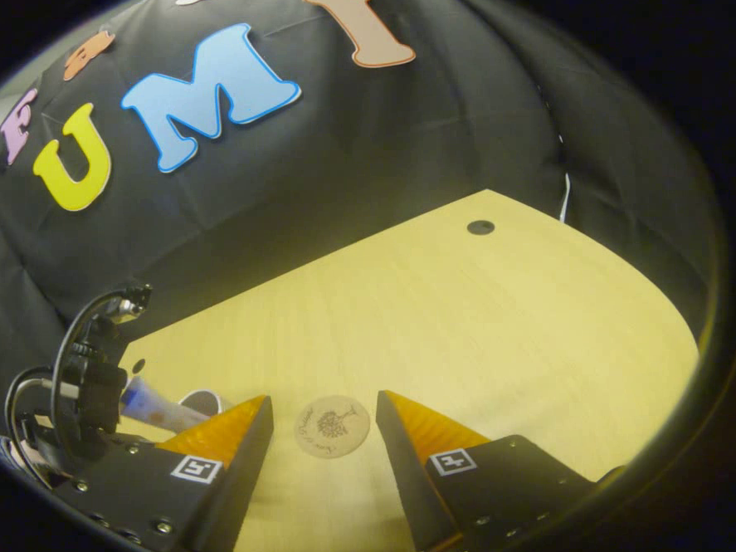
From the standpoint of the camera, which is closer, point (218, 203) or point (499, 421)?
point (499, 421)

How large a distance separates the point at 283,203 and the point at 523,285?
0.468 meters

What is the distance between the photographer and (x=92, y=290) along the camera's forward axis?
0.460m

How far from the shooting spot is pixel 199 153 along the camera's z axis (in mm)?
405

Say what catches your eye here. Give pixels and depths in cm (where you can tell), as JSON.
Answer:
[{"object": "light wooden desktop", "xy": [490, 326], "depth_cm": 30.4}, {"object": "tube", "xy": [152, 407]}, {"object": "round wooden coaster", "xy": [331, 426], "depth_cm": 24.9}]

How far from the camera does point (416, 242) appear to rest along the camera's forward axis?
1.689ft

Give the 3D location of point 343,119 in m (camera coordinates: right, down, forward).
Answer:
(-0.031, -0.347, 0.440)

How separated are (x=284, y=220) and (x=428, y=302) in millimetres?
353

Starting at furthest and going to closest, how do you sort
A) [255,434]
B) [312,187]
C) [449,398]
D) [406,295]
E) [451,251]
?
1. [312,187]
2. [451,251]
3. [406,295]
4. [449,398]
5. [255,434]

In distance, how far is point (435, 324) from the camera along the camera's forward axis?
1.109 ft

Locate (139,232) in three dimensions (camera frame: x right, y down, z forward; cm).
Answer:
(-52.5, -12.6, 44.7)

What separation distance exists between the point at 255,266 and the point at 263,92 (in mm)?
440

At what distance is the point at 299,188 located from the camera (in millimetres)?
500

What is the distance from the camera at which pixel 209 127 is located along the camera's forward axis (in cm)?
37.9

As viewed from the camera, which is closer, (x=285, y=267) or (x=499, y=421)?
(x=499, y=421)

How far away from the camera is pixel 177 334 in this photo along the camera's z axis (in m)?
0.508

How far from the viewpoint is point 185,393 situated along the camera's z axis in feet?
1.115

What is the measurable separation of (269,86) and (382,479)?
0.685 metres
